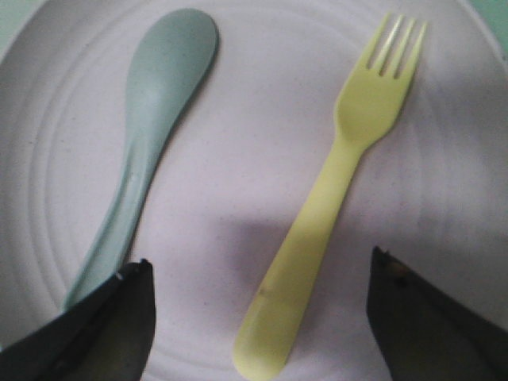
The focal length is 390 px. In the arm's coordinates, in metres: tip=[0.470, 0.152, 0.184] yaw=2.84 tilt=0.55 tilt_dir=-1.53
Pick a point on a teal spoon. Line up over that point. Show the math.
Teal spoon: at (175, 55)
Going straight down, the gripper lands at: (283, 275)
Gap right in the picture ≈ -0.042 m
Gap up in the picture ≈ 0.096 m
Picture right, in the arm's axes = (cos(yaw), sin(yaw)) = (cos(2.84), sin(2.84)) = (-0.955, 0.297)
Picture up, in the arm's axes = (-sin(yaw), cos(yaw)) = (-0.297, -0.955)
Move = gap right × picture right + gap up × picture up = -0.042 × (-0.955, 0.297) + 0.096 × (-0.297, -0.955) = (0.012, -0.104) m
Goal = tip + move = (0.470, 0.152) + (0.012, -0.104) = (0.482, 0.048) m
Distance to move = √(0.012² + (-0.104)²) = 0.105 m
Already lined up (within 0.02 m)? 0.105 ≥ 0.02, so no
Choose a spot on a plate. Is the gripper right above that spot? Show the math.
Plate: at (244, 156)
Going straight down, the gripper lands at: (283, 275)
Gap right in the picture ≈ -0.017 m
Gap up in the picture ≈ 0.052 m
Picture right, in the arm's axes = (cos(yaw), sin(yaw)) = (cos(2.84), sin(2.84)) = (-0.955, 0.297)
Picture up, in the arm's axes = (-sin(yaw), cos(yaw)) = (-0.297, -0.955)
Move = gap right × picture right + gap up × picture up = -0.017 × (-0.955, 0.297) + 0.052 × (-0.297, -0.955) = (0.001, -0.055) m
Goal = tip + move = (0.470, 0.152) + (0.001, -0.055) = (0.471, 0.097) m
Distance to move = √(0.001² + (-0.055)²) = 0.055 m
Lined up (within 0.02 m)? 0.055 ≥ 0.02, so no
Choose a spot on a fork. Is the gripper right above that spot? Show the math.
Fork: at (371, 98)
Going straight down, the gripper lands at: (283, 275)
Gap right in the picture ≈ 0.039 m
Gap up in the picture ≈ 0.073 m
Picture right, in the arm's axes = (cos(yaw), sin(yaw)) = (cos(2.84), sin(2.84)) = (-0.955, 0.297)
Picture up, in the arm's axes = (-sin(yaw), cos(yaw)) = (-0.297, -0.955)
Move = gap right × picture right + gap up × picture up = 0.039 × (-0.955, 0.297) + 0.073 × (-0.297, -0.955) = (-0.059, -0.058) m
Goal = tip + move = (0.470, 0.152) + (-0.059, -0.058) = (0.411, 0.094) m
Distance to move = √((-0.059)² + (-0.058)²) = 0.083 m
Lined up (within 0.02 m)? 0.083 ≥ 0.02, so no
